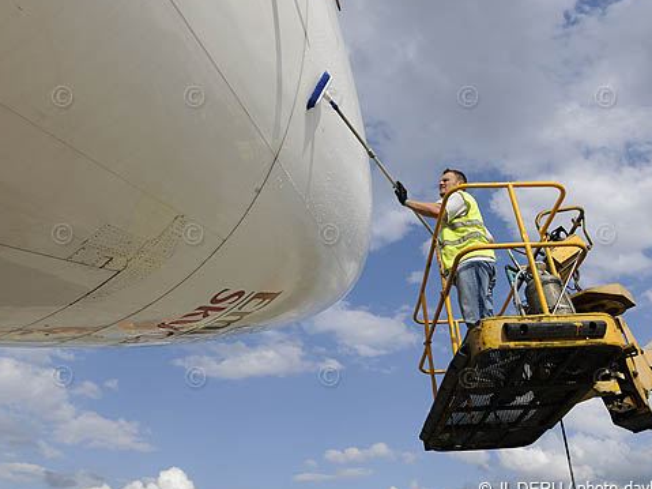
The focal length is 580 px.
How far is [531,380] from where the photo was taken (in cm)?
484

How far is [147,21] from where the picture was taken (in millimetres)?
2926

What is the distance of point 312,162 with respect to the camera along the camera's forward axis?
4.56 metres

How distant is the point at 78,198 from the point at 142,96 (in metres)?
0.71

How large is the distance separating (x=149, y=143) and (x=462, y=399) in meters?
3.43

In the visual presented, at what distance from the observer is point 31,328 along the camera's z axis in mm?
4863

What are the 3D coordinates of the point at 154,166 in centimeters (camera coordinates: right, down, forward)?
(-99, -45, 335)

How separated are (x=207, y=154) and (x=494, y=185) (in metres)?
2.85

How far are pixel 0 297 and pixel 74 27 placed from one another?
2.17 metres

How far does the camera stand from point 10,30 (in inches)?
101

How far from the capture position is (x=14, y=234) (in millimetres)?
3360

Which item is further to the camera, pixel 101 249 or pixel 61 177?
pixel 101 249

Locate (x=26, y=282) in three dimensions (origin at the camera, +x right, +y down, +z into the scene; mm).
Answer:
(-2013, 257, 3889)

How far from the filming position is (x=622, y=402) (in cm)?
711

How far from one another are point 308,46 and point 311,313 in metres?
4.15

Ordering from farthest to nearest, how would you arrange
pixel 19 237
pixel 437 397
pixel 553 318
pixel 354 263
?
pixel 354 263, pixel 437 397, pixel 553 318, pixel 19 237

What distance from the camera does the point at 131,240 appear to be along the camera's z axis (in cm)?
382

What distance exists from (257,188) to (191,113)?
0.90 metres

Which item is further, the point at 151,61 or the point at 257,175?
the point at 257,175

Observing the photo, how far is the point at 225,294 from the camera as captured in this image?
5.14 meters

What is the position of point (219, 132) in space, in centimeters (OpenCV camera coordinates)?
(-64, -68, 352)

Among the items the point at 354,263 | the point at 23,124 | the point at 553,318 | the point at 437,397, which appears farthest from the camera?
the point at 354,263

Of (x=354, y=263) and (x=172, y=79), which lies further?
(x=354, y=263)
